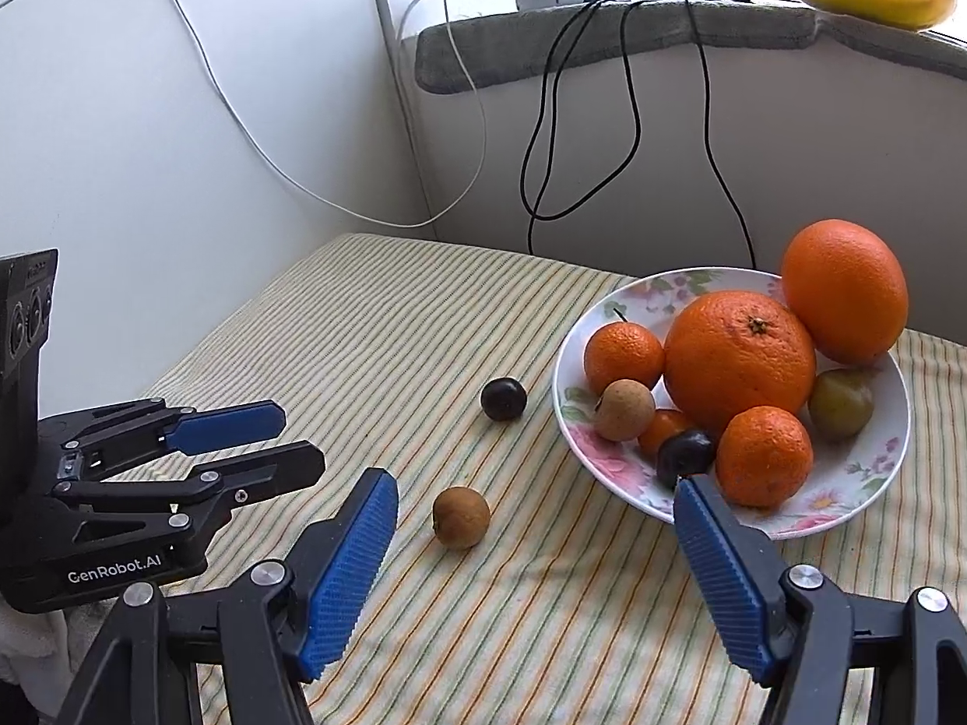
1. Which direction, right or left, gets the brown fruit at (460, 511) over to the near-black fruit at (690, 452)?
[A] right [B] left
A
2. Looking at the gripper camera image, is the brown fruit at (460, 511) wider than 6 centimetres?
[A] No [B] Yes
A
